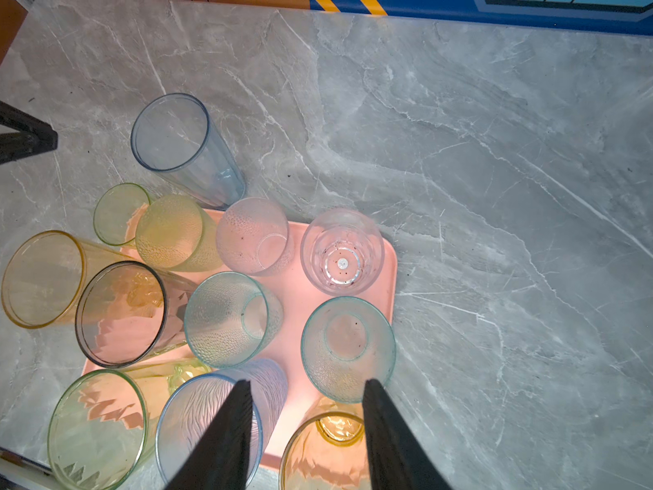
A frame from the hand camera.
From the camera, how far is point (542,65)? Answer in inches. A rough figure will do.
roughly 16 inches
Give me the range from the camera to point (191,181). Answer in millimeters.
roughly 280 millimeters
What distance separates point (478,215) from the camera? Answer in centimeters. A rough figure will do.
roughly 37 centimeters
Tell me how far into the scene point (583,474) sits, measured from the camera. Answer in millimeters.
roughly 306 millimeters
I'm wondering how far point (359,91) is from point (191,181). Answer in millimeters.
roughly 285 millimeters
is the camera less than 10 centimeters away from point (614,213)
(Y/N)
N
